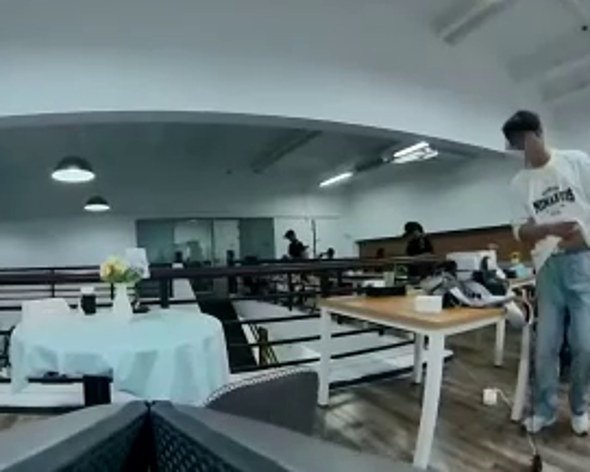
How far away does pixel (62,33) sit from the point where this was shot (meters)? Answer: 1.799 meters
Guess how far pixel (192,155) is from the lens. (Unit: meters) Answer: 5.456 meters
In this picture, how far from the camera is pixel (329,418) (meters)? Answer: 2.098 meters
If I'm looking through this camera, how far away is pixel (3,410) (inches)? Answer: 55.8 inches
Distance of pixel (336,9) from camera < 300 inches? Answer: Yes
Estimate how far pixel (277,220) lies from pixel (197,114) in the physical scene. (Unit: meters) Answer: 3.918 meters
